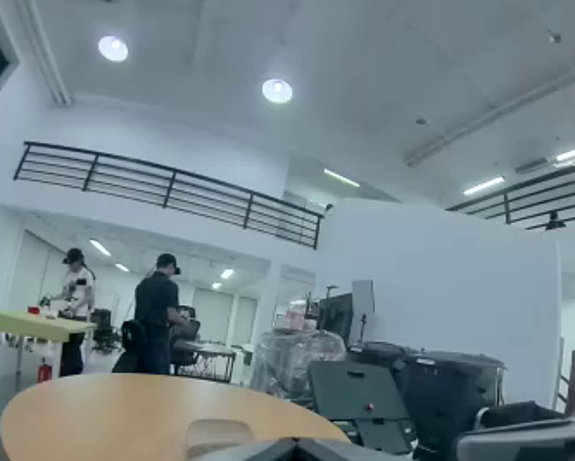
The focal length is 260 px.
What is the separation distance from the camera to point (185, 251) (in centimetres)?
488.9

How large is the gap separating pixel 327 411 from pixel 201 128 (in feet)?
18.36

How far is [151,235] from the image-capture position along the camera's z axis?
4366 millimetres

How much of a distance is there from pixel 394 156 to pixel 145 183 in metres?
5.39

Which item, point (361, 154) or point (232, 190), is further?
point (361, 154)

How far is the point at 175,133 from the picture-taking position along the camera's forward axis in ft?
16.67

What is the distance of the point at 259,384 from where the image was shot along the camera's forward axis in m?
1.61

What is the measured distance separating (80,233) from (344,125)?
19.525 ft

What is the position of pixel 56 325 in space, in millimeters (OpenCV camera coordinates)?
(-2040, 685, 1739)

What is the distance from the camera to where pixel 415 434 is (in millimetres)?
838

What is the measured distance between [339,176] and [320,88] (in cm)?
196.2

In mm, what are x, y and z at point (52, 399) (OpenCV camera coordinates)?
(-650, 404, 460)

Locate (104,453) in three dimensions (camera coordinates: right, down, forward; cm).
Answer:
(-36.6, 39.8, 31.7)

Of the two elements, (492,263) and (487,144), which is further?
(487,144)

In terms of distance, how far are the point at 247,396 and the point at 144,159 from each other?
16.173 feet

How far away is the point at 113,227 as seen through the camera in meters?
4.19

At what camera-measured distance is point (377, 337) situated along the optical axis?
2718 mm

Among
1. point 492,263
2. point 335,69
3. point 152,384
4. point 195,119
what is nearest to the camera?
point 152,384

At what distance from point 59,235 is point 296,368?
20.549 feet

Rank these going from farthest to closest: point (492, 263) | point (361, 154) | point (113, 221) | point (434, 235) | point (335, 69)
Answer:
point (361, 154) > point (335, 69) > point (113, 221) > point (434, 235) > point (492, 263)

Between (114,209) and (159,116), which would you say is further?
(159,116)

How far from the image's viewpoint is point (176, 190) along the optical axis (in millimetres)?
4586

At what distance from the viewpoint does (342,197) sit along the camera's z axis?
266.02 inches
